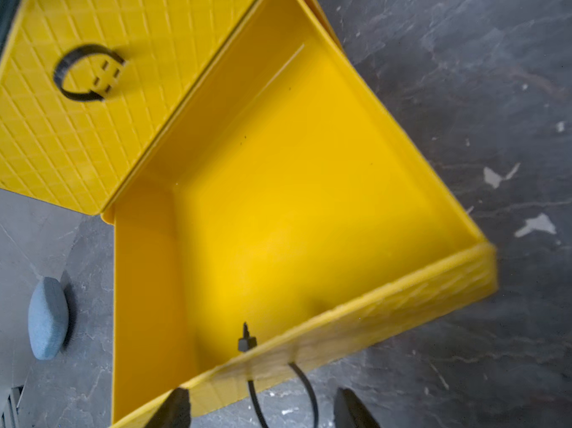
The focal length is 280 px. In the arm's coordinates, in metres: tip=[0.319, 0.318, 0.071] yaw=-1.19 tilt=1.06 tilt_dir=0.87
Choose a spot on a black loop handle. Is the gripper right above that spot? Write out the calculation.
Black loop handle: at (81, 51)
Spot straight below the gripper: (345, 393)
Error right in the image ~ -0.050 m
Error up in the image ~ 0.131 m
Image right, in the arm's axes = (cos(yaw), sin(yaw)) = (cos(-1.19), sin(-1.19)) = (0.372, -0.928)
Image up, in the arm's axes = (-sin(yaw), cos(yaw)) = (0.928, 0.372)
Move = error right * image right + error up * image up = -0.050 * (0.372, -0.928) + 0.131 * (0.928, 0.372) = (0.103, 0.095) m
Target = tip + move = (0.319, 0.318) + (0.103, 0.095) = (0.422, 0.413) m
Distance to move = sqrt(0.103**2 + 0.095**2) = 0.140 m
Lined up (within 0.02 m)? 0.140 >= 0.02, so no
